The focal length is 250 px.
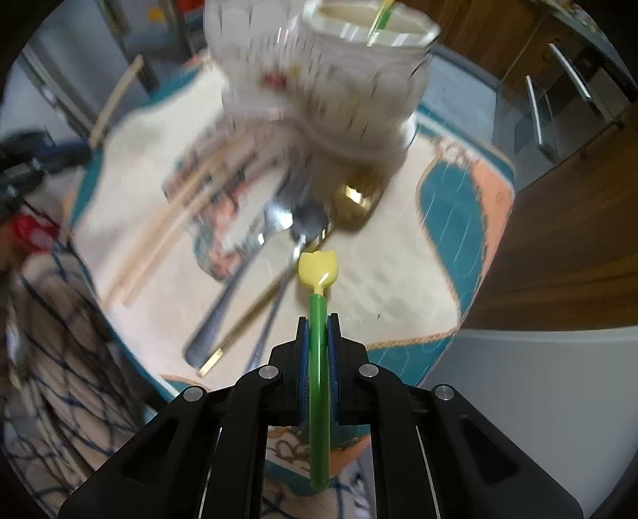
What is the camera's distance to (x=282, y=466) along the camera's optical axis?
14.6 centimetres

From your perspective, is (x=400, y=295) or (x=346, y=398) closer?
(x=346, y=398)

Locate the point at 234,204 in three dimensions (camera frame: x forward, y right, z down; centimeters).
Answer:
(18.5, -6.8, -4.8)

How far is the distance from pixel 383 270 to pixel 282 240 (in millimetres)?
78

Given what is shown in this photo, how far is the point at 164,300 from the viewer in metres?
0.168

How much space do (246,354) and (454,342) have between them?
32.0 centimetres

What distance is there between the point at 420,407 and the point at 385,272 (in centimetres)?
11.9

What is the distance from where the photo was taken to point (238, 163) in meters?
0.192

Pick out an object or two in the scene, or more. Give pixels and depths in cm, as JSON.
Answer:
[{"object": "green-handled yellow fork", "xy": [317, 272], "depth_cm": 14.3}]

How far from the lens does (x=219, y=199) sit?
18.5cm

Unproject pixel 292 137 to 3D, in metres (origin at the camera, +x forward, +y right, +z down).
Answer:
(0.199, -0.024, -0.114)

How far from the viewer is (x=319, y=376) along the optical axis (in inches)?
4.08

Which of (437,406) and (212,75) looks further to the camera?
(212,75)

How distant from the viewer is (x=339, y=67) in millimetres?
102

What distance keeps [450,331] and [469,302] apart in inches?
1.24

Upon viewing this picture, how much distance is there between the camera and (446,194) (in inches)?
7.54

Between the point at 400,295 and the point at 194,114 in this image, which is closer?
the point at 400,295

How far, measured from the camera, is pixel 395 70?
10.0cm
